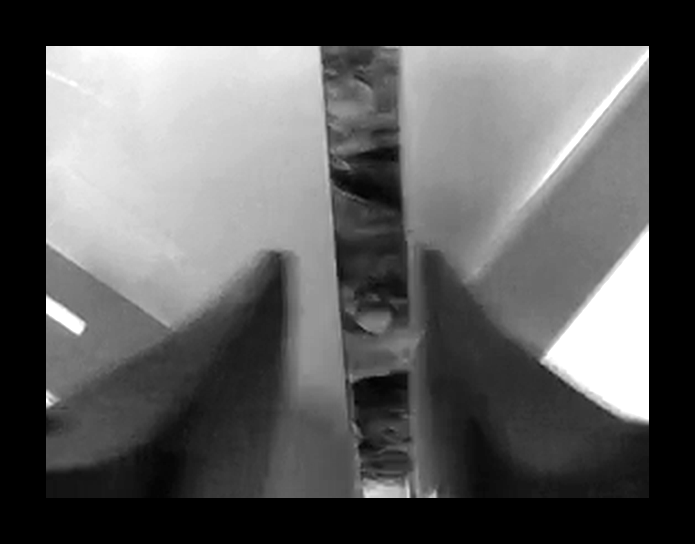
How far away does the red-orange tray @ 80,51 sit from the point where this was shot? about 227 mm
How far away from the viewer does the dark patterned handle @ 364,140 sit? about 111 mm
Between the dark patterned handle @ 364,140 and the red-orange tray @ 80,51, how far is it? about 143 mm
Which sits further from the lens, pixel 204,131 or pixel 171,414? pixel 204,131
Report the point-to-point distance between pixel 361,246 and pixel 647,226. about 101 mm
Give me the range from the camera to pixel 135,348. about 232 mm
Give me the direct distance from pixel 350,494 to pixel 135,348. about 68 mm
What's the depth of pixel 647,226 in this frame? about 193 mm
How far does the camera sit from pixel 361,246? about 117 mm
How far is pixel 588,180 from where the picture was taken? about 232 mm
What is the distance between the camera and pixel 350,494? about 235 mm
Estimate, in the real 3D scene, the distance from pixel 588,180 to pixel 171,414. about 176 mm
